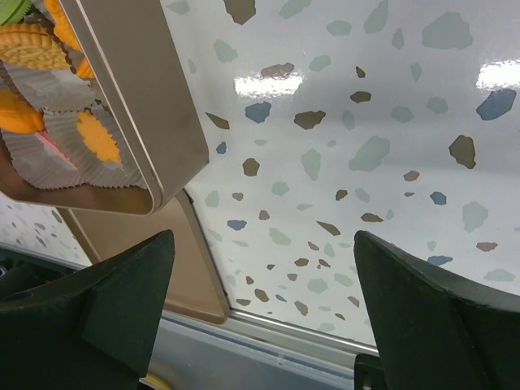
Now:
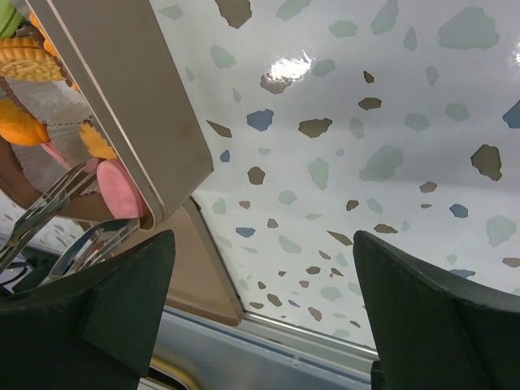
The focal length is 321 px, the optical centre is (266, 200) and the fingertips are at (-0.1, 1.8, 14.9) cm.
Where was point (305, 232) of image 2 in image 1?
[295, 223]
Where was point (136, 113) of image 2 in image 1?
[143, 100]
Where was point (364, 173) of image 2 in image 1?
[353, 163]
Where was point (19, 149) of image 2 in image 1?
[10, 138]
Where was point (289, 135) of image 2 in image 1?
[285, 126]
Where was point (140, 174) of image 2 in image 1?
[143, 159]
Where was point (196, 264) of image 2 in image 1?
[184, 260]
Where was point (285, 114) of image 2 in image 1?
[282, 107]
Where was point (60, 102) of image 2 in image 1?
[58, 92]
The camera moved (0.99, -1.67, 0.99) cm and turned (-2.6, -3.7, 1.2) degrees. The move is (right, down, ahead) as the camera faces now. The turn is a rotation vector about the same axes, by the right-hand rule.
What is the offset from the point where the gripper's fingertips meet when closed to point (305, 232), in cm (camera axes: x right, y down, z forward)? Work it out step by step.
Match in image 1: (295, 223)
Lens distortion: small
With the camera's turn undone = (295, 223) rotated by (2.6, 3.7, -1.2) degrees = (316, 208)
Disparity in y = 208 - 232 = -24 px
Pixels from centre = 208 - 200 = 8 px
Depth = (focal length * move down - pixels from centre * move ahead) / disparity = (321 * (-1.67) - 8 * 0.99) / (-24) = (-536.07 - 7.92) / (-24) = -543.99 / (-24) = 22.7 cm
Right of the camera = (x - centre x) * depth / focal length = (305 - 266) * 22.7 / 321 = 2.8 cm
Down from the camera = (y - centre y) * depth / focal length = (232 - 200) * 22.7 / 321 = 2.3 cm
From the fingertips = (right, down, depth) - fingertips = (2.8, 2.3, 22.7) - (-0.1, 1.8, 14.9) = (2.9, 0.5, 7.8) cm
Between the fingers? no
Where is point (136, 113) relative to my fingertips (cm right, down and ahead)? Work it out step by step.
Match in image 1: (143, 100)
Lens distortion: small
With the camera's turn undone = (143, 100) rotated by (2.6, 3.7, -1.2) degrees = (162, 89)
Disparity in x = 162 - 136 = 26 px
Pixels from centre = 162 - 266 = -104 px
Depth = (focal length * move right - pixels from centre * move ahead) / disparity = (321 * 0.99 - (-104) * 0.99) / 26 = (317.79 - (-102.96)) / 26 = 420.75 / 26 = 16.2 cm
Right of the camera = (x - centre x) * depth / focal length = (136 - 266) * 16.2 / 321 = -6.6 cm
Down from the camera = (y - centre y) * depth / focal length = (113 - 200) * 16.2 / 321 = -4.4 cm
From the fingertips = (right, down, depth) - fingertips = (-6.6, -4.4, 16.2) - (-0.1, 1.8, 14.9) = (-6.5, -6.2, 1.3) cm
Between the fingers? no
